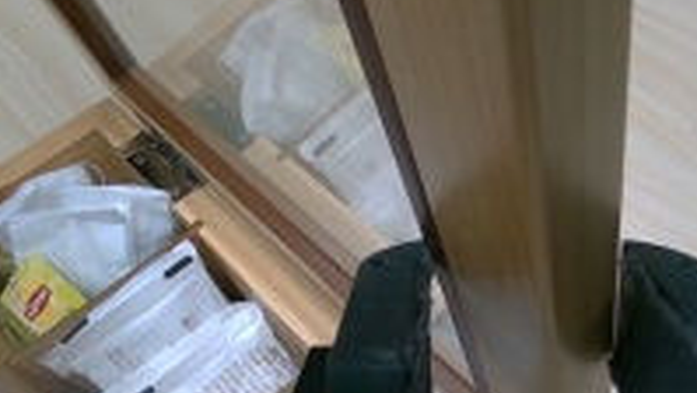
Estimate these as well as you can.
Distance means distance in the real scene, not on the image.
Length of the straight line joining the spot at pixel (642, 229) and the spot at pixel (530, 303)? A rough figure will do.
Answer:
approximately 241mm
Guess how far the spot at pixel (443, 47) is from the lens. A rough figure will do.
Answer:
approximately 69mm
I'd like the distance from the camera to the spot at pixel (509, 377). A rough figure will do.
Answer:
approximately 131mm
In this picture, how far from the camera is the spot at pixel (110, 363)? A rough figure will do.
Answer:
approximately 248mm
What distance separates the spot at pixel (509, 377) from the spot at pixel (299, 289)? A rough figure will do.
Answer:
approximately 109mm
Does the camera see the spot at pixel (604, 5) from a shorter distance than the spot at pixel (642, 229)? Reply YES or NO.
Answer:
YES
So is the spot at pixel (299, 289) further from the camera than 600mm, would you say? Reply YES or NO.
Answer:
NO
